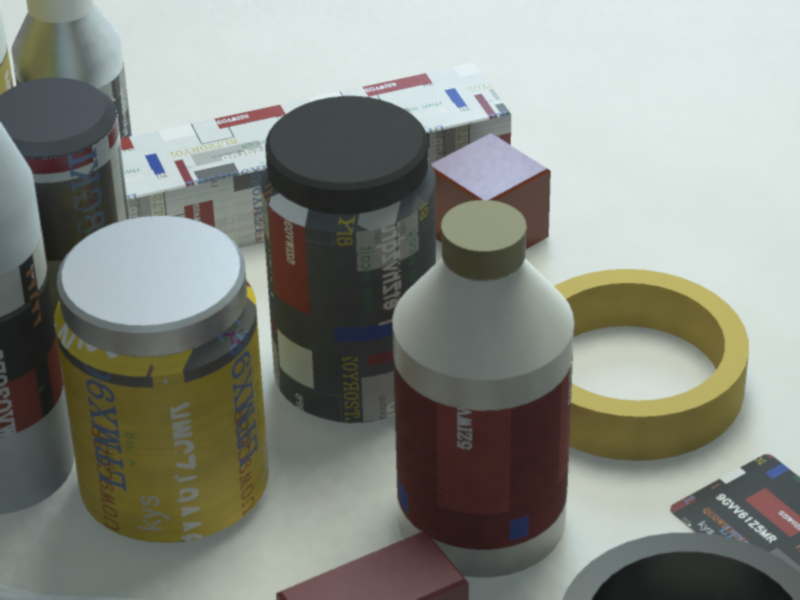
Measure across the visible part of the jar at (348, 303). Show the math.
Physical span ≈ 13.3 cm
Endpoints: (348, 96), (348, 422)
Span in the image = 422 - 96 = 326 px
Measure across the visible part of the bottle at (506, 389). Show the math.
Physical span ≈ 6.5 cm
Endpoints: (394, 389), (571, 389)
Span in the image = 571 - 394 = 177 px
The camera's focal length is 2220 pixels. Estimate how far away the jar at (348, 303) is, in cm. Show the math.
Depth = focal length · physical span / span in the image = 2220 · 13.3 / 326 = 90.6 cm
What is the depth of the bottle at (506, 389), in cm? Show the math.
Depth = focal length · physical span / span in the image = 2220 · 6.5 / 177 = 81.5 cm
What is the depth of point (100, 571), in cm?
85.4
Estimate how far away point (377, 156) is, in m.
0.853
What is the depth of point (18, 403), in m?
0.850
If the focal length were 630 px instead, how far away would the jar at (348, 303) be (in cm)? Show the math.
Depth = focal length · physical span / span in the image = 630 · 13.3 / 326 = 25.7 cm
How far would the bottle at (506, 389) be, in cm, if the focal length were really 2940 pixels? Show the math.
Depth = focal length · physical span / span in the image = 2940 · 6.5 / 177 = 108.0 cm
